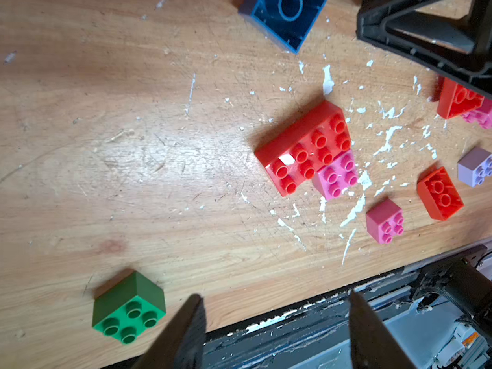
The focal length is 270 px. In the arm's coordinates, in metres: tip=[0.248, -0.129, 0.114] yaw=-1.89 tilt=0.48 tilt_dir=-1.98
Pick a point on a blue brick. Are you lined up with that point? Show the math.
Blue brick: pixel (285, 0)
Spot straight below the gripper: (203, 170)
Error right in the picture ≈ 0.047 m
Error up in the picture ≈ 0.089 m
Picture right, in the arm's axes = (cos(yaw), sin(yaw)) = (cos(-1.89), sin(-1.89)) = (-0.314, -0.949)
Picture up, in the arm's axes = (-sin(yaw), cos(yaw)) = (0.949, -0.314)
Move = error right · picture right + error up · picture up = 0.047 · (-0.314, -0.949) + 0.089 · (0.949, -0.314) = (0.070, -0.073) m
Target = tip + move = (0.248, -0.129) + (0.070, -0.073) = (0.318, -0.202) m
Length of the move = √(0.070² + (-0.073)²) = 0.101 m
Lined up (within 0.02 m)? 0.101 ≥ 0.02, so no
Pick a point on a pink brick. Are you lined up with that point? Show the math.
Pink brick: pixel (384, 218)
Spot straight below the gripper: (203, 170)
Error right in the picture ≈ 0.166 m
Error up in the picture ≈ -0.092 m
Picture right, in the arm's axes = (cos(yaw), sin(yaw)) = (cos(-1.89), sin(-1.89)) = (-0.314, -0.949)
Picture up, in the arm's axes = (-sin(yaw), cos(yaw)) = (0.949, -0.314)
Move = error right · picture right + error up · picture up = 0.166 · (-0.314, -0.949) + (-0.092) · (0.949, -0.314) = (-0.139, -0.129) m
Target = tip + move = (0.248, -0.129) + (-0.139, -0.129) = (0.109, -0.258) m
Length of the move = √((-0.139)² + (-0.129)²) = 0.190 m
Lined up (within 0.02 m)? 0.190 ≥ 0.02, so no
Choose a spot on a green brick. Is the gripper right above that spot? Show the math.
Green brick: pixel (130, 309)
Spot straight below the gripper: (203, 170)
Error right in the picture ≈ -0.060 m
Error up in the picture ≈ -0.069 m
Picture right, in the arm's axes = (cos(yaw), sin(yaw)) = (cos(-1.89), sin(-1.89)) = (-0.314, -0.949)
Picture up, in the arm's axes = (-sin(yaw), cos(yaw)) = (0.949, -0.314)
Move = error right · picture right + error up · picture up = -0.060 · (-0.314, -0.949) + (-0.069) · (0.949, -0.314) = (-0.047, 0.079) m
Target = tip + move = (0.248, -0.129) + (-0.047, 0.079) = (0.201, -0.050) m
Length of the move = √((-0.047)² + 0.079²) = 0.092 m
Lined up (within 0.02 m)? 0.092 ≥ 0.02, so no
